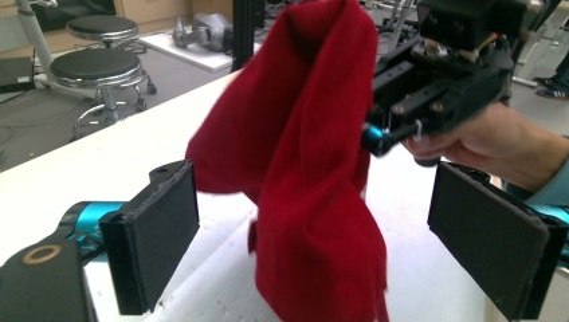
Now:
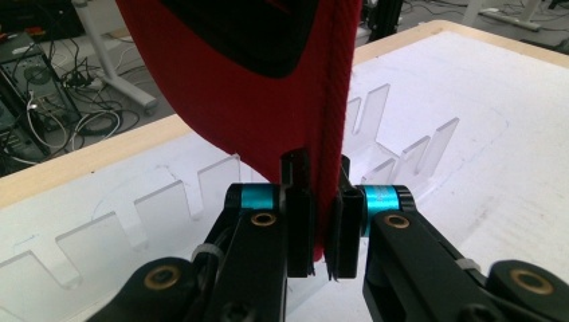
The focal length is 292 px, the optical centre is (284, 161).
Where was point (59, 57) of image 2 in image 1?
out of view
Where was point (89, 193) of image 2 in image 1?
out of view
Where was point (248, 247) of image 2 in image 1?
on the gripper
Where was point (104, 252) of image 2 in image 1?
out of view
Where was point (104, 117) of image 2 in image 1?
out of view
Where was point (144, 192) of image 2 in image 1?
out of view
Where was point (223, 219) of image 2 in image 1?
on the gripper
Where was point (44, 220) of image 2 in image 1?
out of view
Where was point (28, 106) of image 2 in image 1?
out of view
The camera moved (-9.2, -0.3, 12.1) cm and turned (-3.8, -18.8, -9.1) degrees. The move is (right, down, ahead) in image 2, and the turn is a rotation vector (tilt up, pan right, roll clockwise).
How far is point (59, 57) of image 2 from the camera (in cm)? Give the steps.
In image 1: out of view, so can't triangulate
Depth ≈ 193.1 cm
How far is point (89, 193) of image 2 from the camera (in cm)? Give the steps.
In image 1: out of view, so can't triangulate
Depth ≈ 25.1 cm
